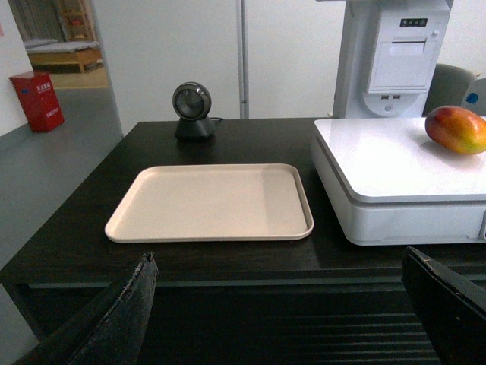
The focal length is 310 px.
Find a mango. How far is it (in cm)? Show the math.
Location: (456, 129)
Opposite edges: (449, 149), (466, 108)
Span in pixels = sqrt((466 - 449)**2 + (149 - 108)**2) = 44 px
True span ~ 6.5 cm
Distance = focal length * true span / span in pixels = 310 * 6.5 / 44 = 45.8 cm
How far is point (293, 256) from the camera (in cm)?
40.1
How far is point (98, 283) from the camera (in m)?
0.390
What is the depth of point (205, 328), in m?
0.415
